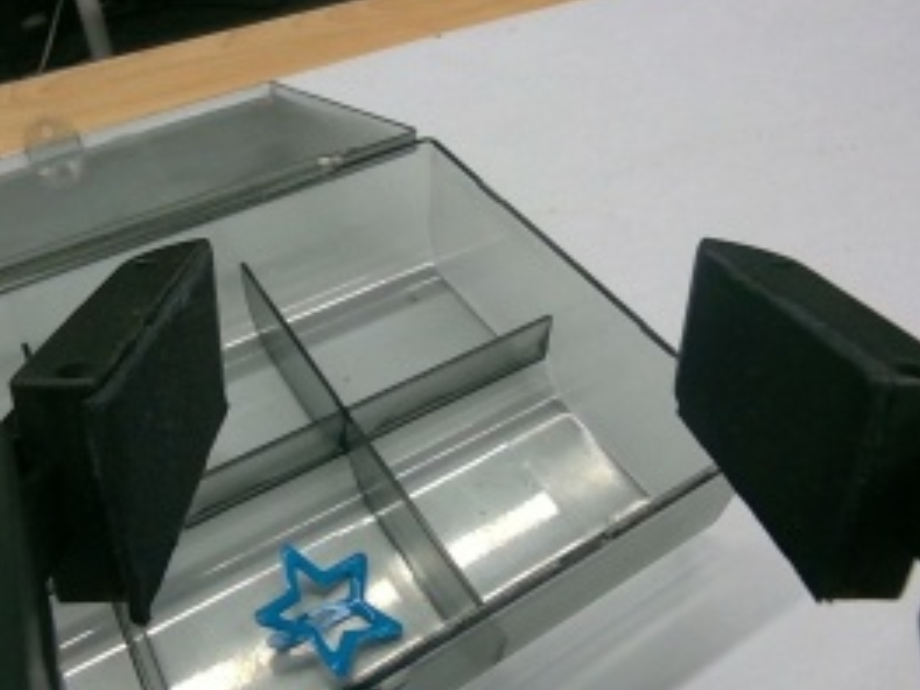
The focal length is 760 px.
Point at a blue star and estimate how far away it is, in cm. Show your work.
Location: (302, 628)
Edge pixels: (288, 587), (397, 636)
Apparent span = √((397 - 288)² + (636 - 587)²) = 120 px
Physical span ≈ 2.5 cm
Depth = focal length × physical span / apparent span = 760 × 2.5 / 120 = 15.8 cm
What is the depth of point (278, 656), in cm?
15.9
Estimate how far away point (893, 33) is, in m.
0.367
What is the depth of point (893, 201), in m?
0.272
